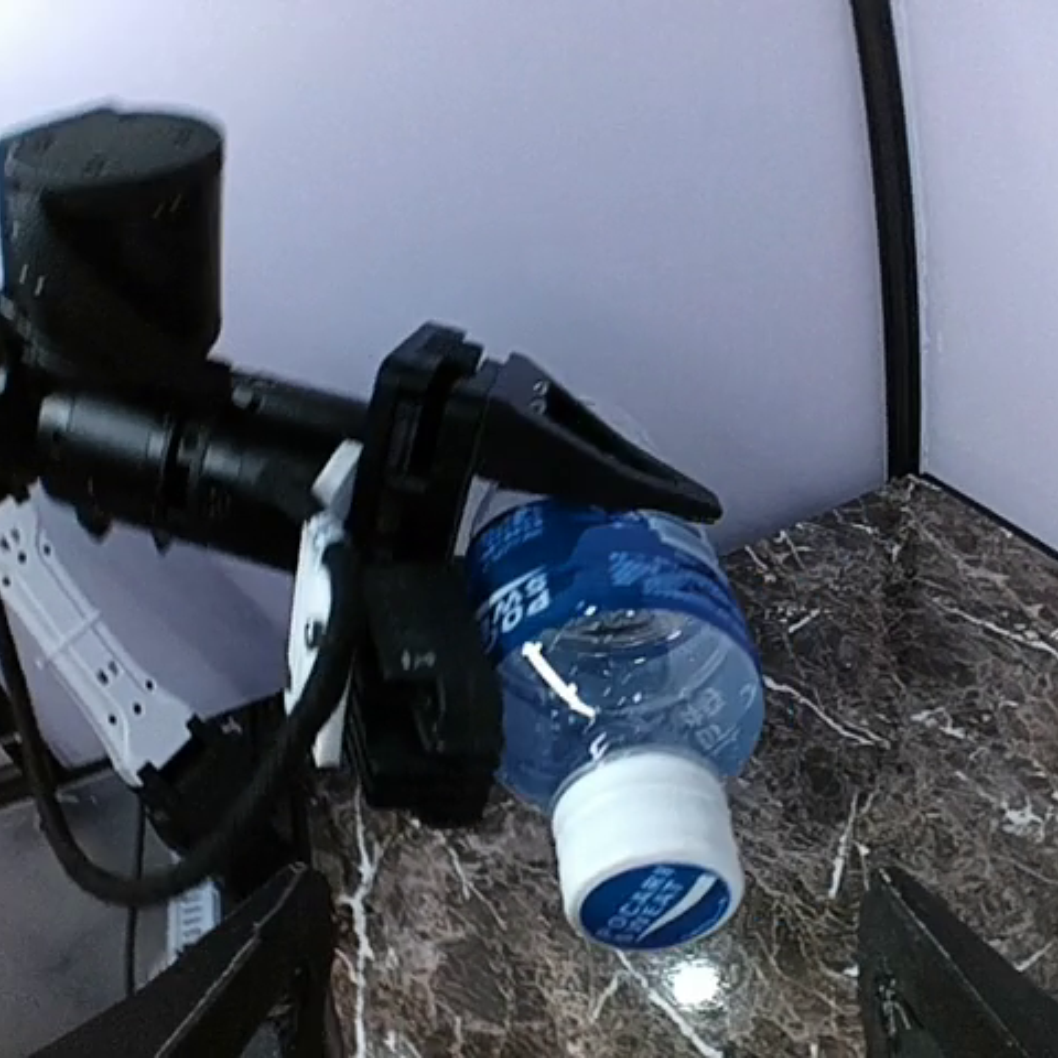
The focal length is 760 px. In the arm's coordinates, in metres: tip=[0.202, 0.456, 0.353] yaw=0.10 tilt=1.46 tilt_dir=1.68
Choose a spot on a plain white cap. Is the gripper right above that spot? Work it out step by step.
Plain white cap: pixel (644, 843)
Where the gripper would land: below the image
Gap right in the image ≈ 0.006 m
Gap up in the image ≈ 0.014 m
Image right, in the arm's axes = (cos(yaw), sin(yaw)) = (cos(0.10), sin(0.10)) = (0.995, 0.100)
Image up, in the arm's axes = (-sin(yaw), cos(yaw)) = (-0.100, 0.995)
Move = gap right · image right + gap up · image up = 0.006 · (0.995, 0.100) + 0.014 · (-0.100, 0.995) = (0.005, 0.015) m
Goal = tip + move = (0.202, 0.456) + (0.005, 0.015) = (0.207, 0.471) m
Distance to move = √(0.005² + 0.015²) = 0.016 m
Lined up (within 0.02 m)? 0.016 < 0.02, so yes
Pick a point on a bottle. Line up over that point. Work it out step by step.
Bottle: pixel (609, 618)
Where the gripper would land: below the image
Gap right in the image ≈ 0.004 m
Gap up in the image ≈ 0.058 m
Image right, in the arm's axes = (cos(yaw), sin(yaw)) = (cos(0.10), sin(0.10)) = (0.995, 0.100)
Image up, in the arm's axes = (-sin(yaw), cos(yaw)) = (-0.100, 0.995)
Move = gap right · image right + gap up · image up = 0.004 · (0.995, 0.100) + 0.058 · (-0.100, 0.995) = (-0.002, 0.058) m
Goal = tip + move = (0.202, 0.456) + (-0.002, 0.058) = (0.200, 0.514) m
Distance to move = √((-0.002)² + 0.058²) = 0.058 m
Lined up already (within 0.02 m)? 0.058 ≥ 0.02, so no
